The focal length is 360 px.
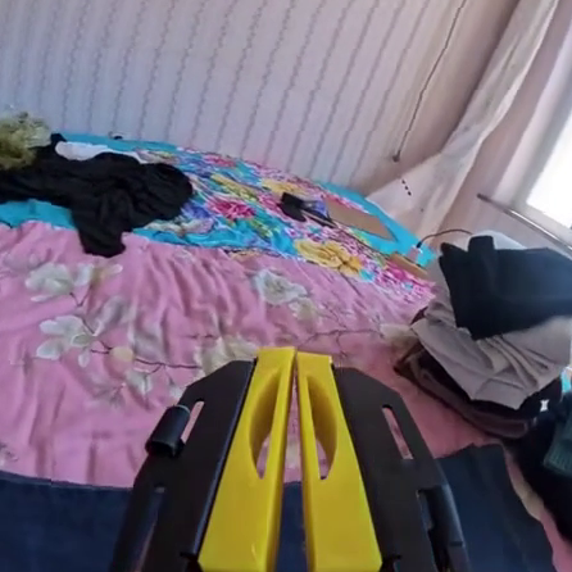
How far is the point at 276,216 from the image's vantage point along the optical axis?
140.5 centimetres

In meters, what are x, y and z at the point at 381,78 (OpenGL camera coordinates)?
(0.588, 1.350, -2.105)

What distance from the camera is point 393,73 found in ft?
6.879

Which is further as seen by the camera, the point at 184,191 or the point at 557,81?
the point at 557,81

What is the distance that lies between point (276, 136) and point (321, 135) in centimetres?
28.9

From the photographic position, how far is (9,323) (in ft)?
1.635

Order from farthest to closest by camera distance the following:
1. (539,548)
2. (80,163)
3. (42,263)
(80,163) → (42,263) → (539,548)

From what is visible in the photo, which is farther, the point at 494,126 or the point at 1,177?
the point at 494,126

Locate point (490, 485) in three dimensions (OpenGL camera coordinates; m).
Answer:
(0.345, -0.322, -0.481)

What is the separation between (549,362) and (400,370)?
0.317m

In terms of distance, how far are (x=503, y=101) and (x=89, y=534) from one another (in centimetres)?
263.9

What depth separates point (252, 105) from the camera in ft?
6.749

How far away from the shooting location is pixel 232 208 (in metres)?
1.327

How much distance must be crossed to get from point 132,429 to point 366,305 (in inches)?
27.03

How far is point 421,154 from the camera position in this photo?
2.432 metres

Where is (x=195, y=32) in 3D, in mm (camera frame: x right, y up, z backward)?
(-506, 1433, -1752)

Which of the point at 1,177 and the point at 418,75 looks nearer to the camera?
the point at 1,177

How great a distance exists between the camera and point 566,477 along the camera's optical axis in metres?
0.464

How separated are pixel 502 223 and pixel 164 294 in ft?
7.010

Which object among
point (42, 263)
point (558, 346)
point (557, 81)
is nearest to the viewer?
point (558, 346)

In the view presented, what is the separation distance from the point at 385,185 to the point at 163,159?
1.397 m

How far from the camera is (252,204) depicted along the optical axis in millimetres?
1418

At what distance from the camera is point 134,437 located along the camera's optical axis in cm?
42.5
